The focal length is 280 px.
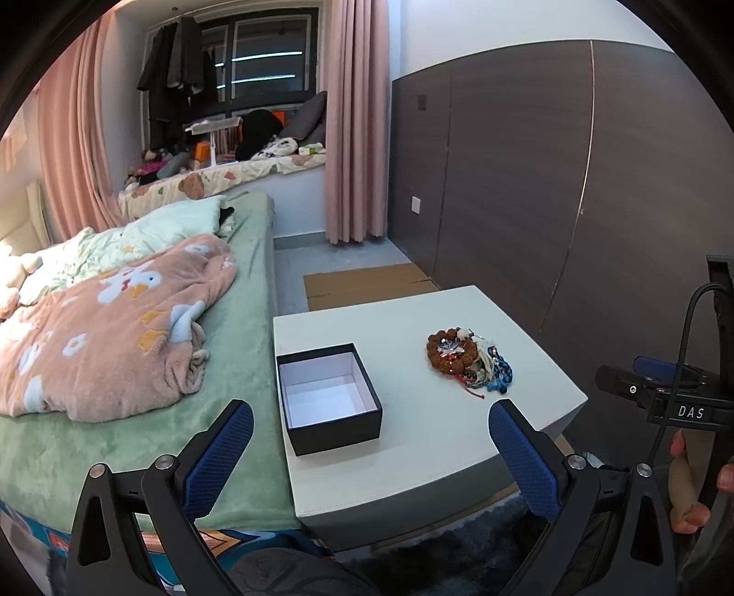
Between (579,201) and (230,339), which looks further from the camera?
(579,201)

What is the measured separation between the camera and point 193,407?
0.33 metres

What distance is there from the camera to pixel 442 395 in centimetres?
37.3

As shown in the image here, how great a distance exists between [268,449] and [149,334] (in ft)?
0.85

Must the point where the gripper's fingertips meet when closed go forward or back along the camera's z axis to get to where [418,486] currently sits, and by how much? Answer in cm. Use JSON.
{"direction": "forward", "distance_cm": 13.3}

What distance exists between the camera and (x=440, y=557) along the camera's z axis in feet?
1.55

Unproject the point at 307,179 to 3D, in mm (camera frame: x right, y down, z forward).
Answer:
(-409, -911, 1662)

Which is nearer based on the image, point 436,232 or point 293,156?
point 436,232

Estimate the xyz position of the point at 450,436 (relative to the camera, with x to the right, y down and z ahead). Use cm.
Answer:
(10.0, 14.5, 31.9)

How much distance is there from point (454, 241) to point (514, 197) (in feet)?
1.41

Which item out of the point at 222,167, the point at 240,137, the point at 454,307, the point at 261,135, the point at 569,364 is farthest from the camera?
the point at 240,137

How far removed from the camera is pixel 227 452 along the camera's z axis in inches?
3.21

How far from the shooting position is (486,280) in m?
1.07

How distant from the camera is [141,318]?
0.36 m

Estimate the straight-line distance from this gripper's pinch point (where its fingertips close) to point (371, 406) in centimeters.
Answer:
19.5

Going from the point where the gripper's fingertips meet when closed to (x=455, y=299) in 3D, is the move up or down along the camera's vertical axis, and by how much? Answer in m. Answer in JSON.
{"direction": "up", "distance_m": 0.075}

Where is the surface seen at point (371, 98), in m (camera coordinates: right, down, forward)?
(0.014, -1.342, 1.338)

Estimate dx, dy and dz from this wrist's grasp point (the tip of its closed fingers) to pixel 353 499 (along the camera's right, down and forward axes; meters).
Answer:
(-0.016, 0.153, 0.120)

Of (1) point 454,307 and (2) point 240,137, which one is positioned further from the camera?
(2) point 240,137

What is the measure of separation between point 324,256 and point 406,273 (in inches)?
21.58

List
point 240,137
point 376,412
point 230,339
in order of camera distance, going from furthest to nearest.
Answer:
1. point 240,137
2. point 230,339
3. point 376,412

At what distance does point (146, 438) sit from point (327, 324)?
36.2 centimetres

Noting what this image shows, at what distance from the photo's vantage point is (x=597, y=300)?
585mm

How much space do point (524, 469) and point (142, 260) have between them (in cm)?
98.8

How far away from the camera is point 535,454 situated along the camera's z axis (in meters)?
0.07

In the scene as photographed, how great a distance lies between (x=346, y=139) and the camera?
4.709 feet

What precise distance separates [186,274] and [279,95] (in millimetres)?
2376
